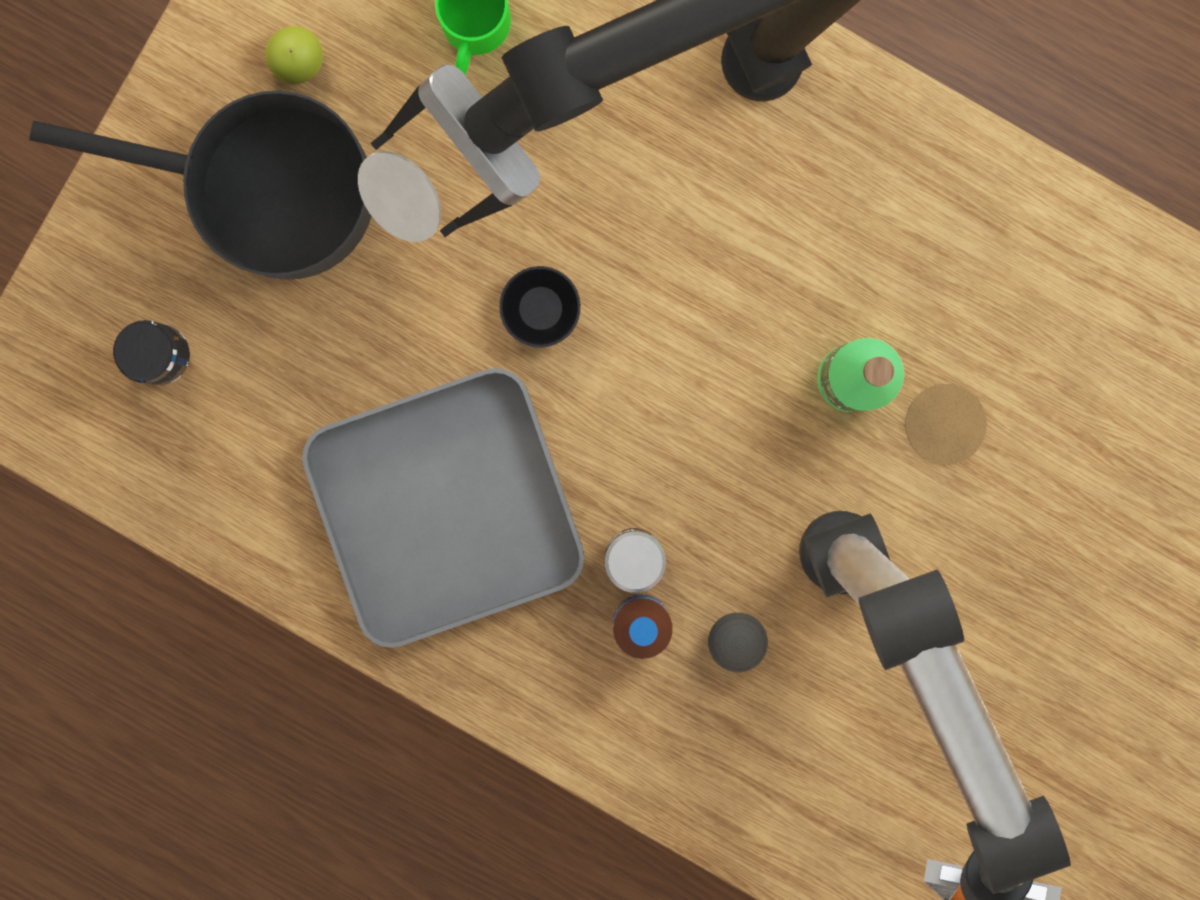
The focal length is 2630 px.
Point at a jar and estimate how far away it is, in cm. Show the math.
Pixel: (151, 353)
Edge pixels: (143, 382), (158, 323)
Size in the image = √((158 − 143)² + (382 − 323)²) = 61 px
True size ≈ 6.6 cm
Distance from the camera = focal length × true size ÷ size in the image = 2630 × 6.6 ÷ 61 = 284.6 cm
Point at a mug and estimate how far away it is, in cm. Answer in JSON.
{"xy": [473, 26], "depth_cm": 294.8}
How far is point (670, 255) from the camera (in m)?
2.953
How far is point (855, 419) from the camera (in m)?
2.953
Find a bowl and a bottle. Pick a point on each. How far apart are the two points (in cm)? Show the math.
Bowl: at (540, 306), depth ≈ 294.9 cm
Bottle: at (642, 626), depth ≈ 281.8 cm
Offset in the image plane ≈ 36.7 cm
Depth offset = 294.9 − 281.8 = 13.1 cm
Total distance = √(offset in the image plane² + depth offset²) = √(36.7² + 13.1²) = 39.0 cm
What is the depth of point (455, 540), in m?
2.951
